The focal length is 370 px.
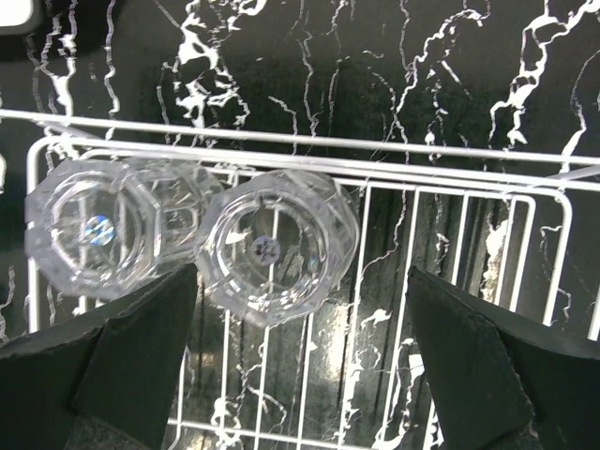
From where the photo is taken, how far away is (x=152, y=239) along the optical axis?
16.8 centimetres

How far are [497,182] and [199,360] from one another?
257 mm

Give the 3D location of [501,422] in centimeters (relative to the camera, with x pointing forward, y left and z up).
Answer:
(7.8, -4.2, -4.2)

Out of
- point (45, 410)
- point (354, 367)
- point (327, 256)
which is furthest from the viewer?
point (354, 367)

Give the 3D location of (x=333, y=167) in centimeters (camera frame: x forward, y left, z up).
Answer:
(25.5, -2.0, 4.3)

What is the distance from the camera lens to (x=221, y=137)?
0.26 metres

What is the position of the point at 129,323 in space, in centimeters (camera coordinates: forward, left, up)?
(9.3, 4.4, -2.4)

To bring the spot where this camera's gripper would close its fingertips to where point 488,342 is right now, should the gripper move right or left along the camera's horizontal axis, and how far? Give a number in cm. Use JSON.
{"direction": "right", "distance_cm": 4.4}

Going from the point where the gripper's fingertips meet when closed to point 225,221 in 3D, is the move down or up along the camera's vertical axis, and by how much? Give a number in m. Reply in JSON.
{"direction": "up", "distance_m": 0.023}

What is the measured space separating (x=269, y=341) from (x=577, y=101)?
270 mm

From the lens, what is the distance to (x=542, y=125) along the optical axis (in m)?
0.24

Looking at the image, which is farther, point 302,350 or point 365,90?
point 302,350

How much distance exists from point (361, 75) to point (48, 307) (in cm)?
29.7

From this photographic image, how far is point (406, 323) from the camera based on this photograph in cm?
27.1

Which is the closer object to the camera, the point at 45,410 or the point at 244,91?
the point at 45,410

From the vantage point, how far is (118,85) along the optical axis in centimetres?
25.7

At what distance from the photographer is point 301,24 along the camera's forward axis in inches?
9.54

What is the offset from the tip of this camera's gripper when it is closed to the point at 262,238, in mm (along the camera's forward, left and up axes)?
(12, 16, 15)

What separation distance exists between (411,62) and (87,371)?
9.68 inches

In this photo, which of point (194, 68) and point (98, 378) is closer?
point (98, 378)

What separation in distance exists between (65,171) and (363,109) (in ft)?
0.59

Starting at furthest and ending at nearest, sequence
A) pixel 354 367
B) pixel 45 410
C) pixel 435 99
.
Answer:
pixel 354 367 > pixel 435 99 > pixel 45 410

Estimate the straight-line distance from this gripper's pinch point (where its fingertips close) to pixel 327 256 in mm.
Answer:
17

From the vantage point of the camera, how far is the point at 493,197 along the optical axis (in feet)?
0.82

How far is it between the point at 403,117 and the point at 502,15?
87mm

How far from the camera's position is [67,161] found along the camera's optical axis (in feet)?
0.54

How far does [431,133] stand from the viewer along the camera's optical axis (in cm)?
24.8
